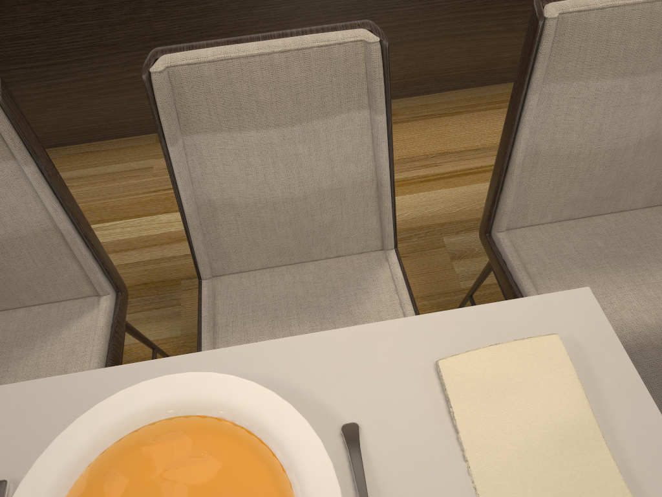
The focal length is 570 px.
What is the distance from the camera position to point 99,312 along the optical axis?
1071 mm

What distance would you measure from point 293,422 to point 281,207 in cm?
50

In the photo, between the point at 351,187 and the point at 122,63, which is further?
the point at 122,63

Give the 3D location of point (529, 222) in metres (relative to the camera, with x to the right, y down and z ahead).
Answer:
(0.40, 0.00, 1.16)

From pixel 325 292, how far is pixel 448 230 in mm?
795

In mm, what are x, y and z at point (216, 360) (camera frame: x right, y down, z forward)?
(-134, 158, 667)

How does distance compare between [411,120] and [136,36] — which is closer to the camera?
[136,36]

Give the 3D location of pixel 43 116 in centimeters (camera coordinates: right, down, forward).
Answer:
(-102, -39, 204)

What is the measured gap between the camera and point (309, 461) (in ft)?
1.81

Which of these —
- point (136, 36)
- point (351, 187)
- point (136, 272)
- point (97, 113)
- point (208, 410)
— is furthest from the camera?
point (97, 113)

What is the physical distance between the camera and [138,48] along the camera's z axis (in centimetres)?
191

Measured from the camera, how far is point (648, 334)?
968 mm

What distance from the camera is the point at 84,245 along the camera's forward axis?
1.03 metres

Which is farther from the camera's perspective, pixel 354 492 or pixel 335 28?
pixel 335 28

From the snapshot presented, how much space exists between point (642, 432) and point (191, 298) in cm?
129

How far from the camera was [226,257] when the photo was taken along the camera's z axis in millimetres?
1100

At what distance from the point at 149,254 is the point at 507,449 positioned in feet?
4.66

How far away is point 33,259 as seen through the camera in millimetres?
1023

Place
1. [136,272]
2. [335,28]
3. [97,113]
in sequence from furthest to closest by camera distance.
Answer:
[97,113]
[136,272]
[335,28]

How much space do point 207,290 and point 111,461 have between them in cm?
53

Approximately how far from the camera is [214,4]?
184cm

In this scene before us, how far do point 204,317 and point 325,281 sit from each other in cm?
24

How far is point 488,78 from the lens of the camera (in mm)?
2232
